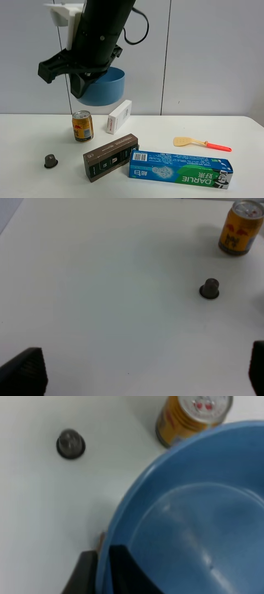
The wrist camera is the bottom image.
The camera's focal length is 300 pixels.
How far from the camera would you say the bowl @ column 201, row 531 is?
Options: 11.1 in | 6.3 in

6.3 in

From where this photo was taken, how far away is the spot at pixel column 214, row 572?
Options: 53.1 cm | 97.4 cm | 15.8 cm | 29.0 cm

15.8 cm

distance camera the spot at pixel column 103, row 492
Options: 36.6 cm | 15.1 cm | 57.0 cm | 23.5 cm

36.6 cm

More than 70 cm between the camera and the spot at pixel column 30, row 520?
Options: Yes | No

No

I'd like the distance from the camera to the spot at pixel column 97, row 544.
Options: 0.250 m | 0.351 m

0.351 m

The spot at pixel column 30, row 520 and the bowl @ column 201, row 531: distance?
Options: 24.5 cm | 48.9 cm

24.5 cm

